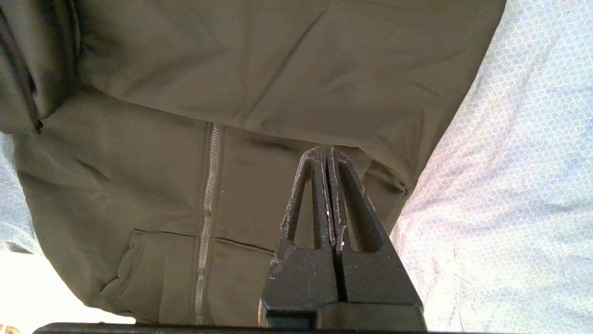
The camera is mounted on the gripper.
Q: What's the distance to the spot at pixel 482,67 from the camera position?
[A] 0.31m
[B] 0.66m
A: A
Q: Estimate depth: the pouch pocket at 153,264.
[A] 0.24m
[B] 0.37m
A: B
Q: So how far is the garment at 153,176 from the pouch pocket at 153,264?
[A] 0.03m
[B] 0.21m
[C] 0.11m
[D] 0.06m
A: C
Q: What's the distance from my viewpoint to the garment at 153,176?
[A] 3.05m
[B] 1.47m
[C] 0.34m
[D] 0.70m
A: C
